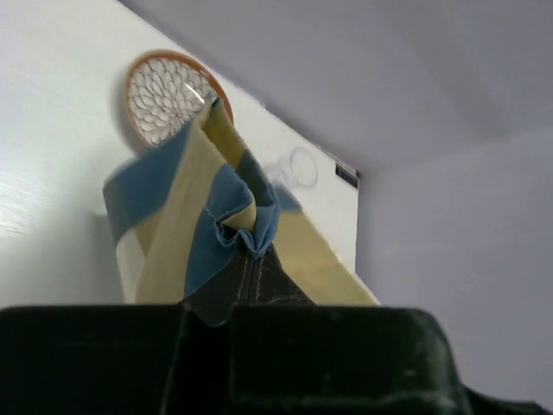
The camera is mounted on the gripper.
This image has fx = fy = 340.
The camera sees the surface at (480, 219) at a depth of 76.1 centimetres.
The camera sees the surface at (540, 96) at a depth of 65.1 centimetres.
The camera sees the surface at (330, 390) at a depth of 2.9 centimetres.
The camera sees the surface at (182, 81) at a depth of 60.7 centimetres.
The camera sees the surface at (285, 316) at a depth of 3.3 centimetres.
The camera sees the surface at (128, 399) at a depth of 2.9 centimetres.
